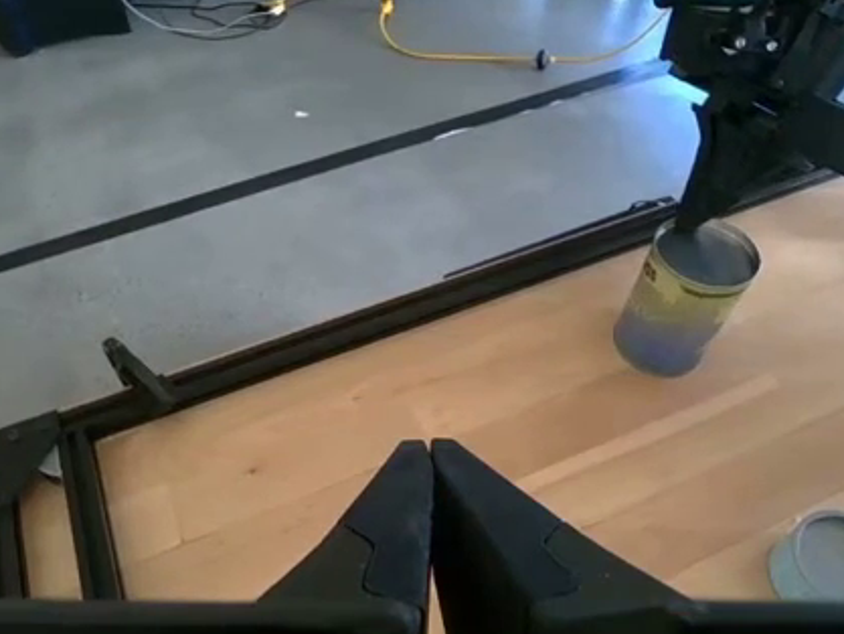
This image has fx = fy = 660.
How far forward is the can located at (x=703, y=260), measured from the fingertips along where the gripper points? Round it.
~33 cm
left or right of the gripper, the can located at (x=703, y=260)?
Right
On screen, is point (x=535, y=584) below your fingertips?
Yes
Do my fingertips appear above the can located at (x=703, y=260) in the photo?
No
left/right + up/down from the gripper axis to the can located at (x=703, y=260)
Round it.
Right 22 cm, down 3 cm
